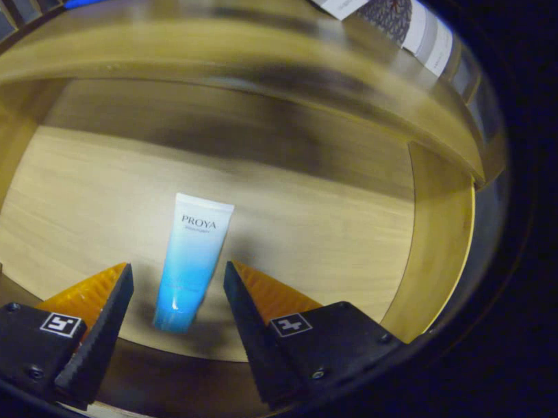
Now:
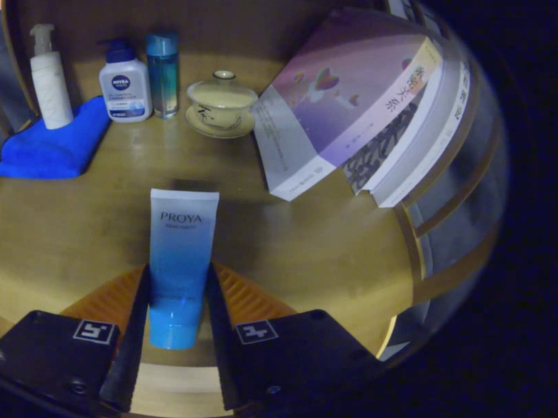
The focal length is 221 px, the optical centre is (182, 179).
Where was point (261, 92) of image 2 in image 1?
out of view
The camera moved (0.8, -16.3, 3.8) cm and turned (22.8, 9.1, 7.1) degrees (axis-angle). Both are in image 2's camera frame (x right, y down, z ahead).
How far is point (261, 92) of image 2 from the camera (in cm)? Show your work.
Same point in image 1: out of view, so can't triangulate
Estimated depth ≈ 26.3 cm
